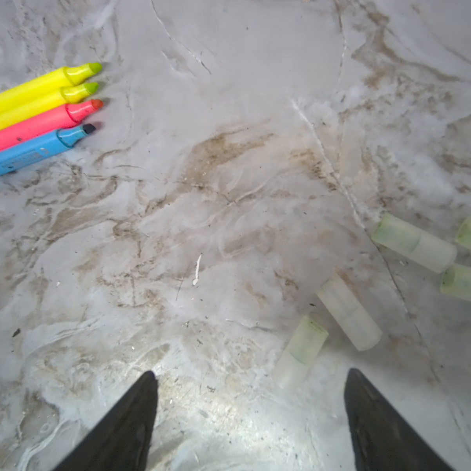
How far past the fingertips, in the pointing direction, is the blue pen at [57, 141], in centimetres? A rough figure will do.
14 cm
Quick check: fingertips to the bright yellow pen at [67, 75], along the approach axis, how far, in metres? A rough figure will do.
0.17 m
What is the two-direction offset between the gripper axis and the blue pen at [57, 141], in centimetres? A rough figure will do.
left: 14 cm, up: 6 cm
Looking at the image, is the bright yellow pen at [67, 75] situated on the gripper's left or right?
left
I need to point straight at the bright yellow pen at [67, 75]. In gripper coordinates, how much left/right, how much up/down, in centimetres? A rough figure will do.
left: 14 cm, up: 10 cm
